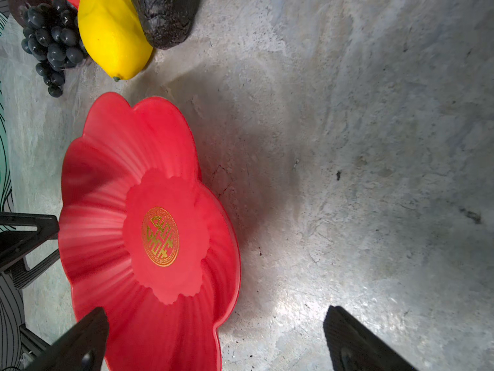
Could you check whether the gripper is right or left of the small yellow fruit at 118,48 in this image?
Right.
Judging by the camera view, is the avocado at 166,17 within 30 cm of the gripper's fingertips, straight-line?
Yes.
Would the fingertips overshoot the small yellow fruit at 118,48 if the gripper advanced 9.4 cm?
No.
